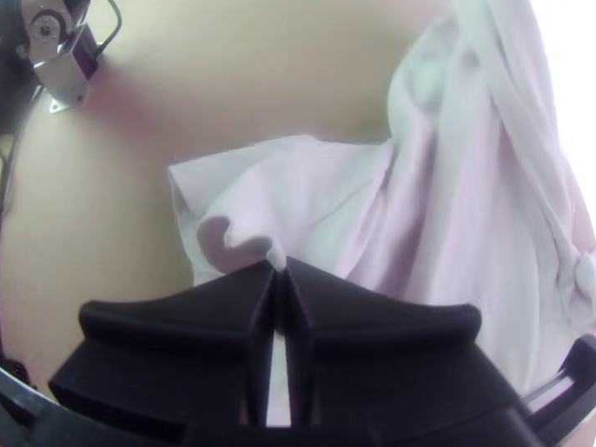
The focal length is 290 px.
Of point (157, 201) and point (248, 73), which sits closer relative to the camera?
point (157, 201)

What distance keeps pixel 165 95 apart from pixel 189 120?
0.152 ft

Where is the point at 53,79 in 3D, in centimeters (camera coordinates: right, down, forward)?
(-26.7, -14.7, 19.2)

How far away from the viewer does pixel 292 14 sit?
0.299m

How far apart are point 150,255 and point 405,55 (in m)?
0.358

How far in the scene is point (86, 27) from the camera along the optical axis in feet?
0.654

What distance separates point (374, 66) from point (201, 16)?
235mm

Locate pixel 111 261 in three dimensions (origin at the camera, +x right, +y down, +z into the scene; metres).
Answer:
(-0.144, 0.034, 0.186)

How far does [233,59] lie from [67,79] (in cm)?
19.2

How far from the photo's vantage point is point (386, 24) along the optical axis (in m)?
0.316

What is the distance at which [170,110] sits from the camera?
23.3 cm

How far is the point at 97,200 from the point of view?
0.651 ft

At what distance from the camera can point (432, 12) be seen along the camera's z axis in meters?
0.355

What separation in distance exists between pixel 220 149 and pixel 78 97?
19.6cm

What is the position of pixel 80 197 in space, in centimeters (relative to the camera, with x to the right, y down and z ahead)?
(-19.1, -1.7, 19.7)

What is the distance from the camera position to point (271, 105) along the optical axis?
24.5 centimetres

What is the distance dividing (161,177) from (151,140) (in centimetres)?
4.2

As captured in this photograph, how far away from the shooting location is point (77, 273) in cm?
17.8

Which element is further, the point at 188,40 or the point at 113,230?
the point at 188,40

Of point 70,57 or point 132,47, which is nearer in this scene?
point 70,57

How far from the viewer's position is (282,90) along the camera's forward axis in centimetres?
25.3
